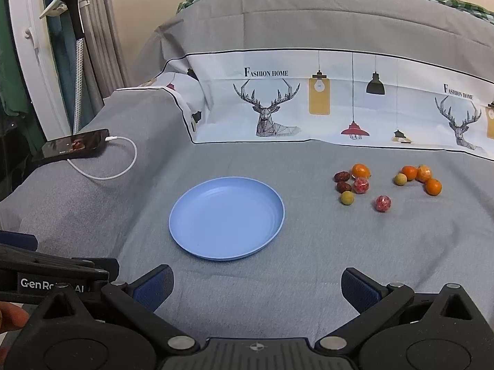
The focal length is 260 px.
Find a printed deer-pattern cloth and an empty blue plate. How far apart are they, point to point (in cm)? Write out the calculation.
Printed deer-pattern cloth: at (329, 104), depth ≈ 68.9 cm
Empty blue plate: at (227, 218), depth ≈ 46.0 cm
Gap across the image ≈ 41.4 cm
Depth gap = 68.9 − 46.0 = 22.9 cm
Total distance = √(gap across the image² + depth gap²) = √(41.4² + 22.9²) = 47.3 cm
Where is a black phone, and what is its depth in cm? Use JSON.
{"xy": [76, 145], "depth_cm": 37.7}
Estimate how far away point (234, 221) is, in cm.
45.4
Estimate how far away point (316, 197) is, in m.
0.496
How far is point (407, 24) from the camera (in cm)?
51.9
